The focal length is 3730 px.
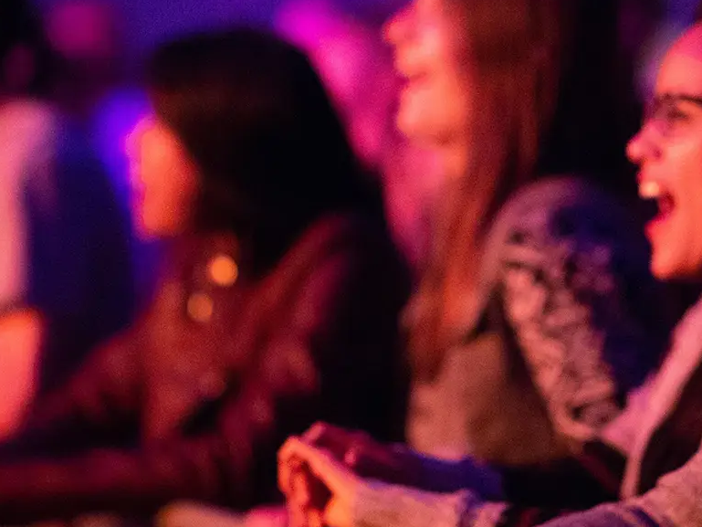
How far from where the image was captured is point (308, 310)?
744 cm

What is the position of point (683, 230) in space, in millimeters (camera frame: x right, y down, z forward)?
(543, -54, 6089)

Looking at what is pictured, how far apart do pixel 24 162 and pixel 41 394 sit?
571 millimetres

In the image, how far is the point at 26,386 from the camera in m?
8.68

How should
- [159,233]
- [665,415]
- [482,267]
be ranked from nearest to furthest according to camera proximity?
[665,415] < [482,267] < [159,233]

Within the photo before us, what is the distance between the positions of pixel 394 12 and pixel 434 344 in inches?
189

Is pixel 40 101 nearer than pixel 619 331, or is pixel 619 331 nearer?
pixel 619 331

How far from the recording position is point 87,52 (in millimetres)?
14038

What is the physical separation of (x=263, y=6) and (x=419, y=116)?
11113 millimetres

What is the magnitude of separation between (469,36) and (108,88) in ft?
23.2

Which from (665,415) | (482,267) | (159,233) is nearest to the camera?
(665,415)

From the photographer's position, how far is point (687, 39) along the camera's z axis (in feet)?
20.5

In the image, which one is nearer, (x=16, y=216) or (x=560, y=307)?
(x=560, y=307)

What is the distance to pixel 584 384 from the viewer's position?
6.45 meters

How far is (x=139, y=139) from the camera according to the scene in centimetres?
829

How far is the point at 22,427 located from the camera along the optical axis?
8.43 m

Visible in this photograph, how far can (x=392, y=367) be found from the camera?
7.64m

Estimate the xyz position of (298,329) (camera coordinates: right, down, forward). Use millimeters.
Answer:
(-105, 130, 7400)

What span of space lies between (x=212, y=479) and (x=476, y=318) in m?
0.67

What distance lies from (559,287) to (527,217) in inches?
9.8

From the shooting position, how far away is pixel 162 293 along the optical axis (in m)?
8.41

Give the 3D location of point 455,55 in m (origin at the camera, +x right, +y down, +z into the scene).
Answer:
(0.21, -0.41, 7.37)

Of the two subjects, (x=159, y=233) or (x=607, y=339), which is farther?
(x=159, y=233)
